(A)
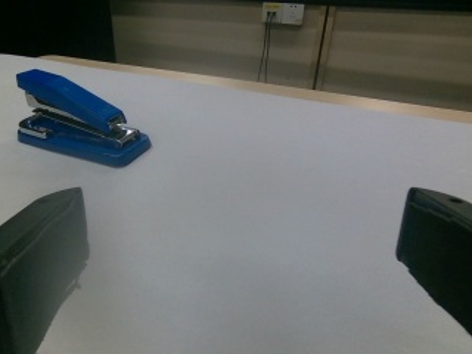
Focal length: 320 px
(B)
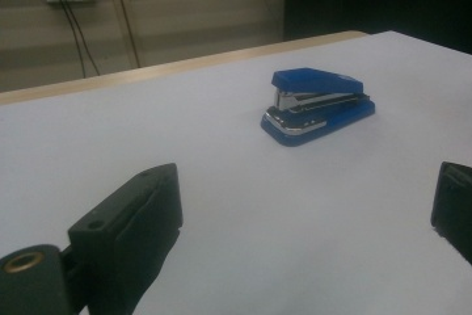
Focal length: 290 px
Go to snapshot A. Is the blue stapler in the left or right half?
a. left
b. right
a
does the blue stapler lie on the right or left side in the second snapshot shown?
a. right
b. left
a
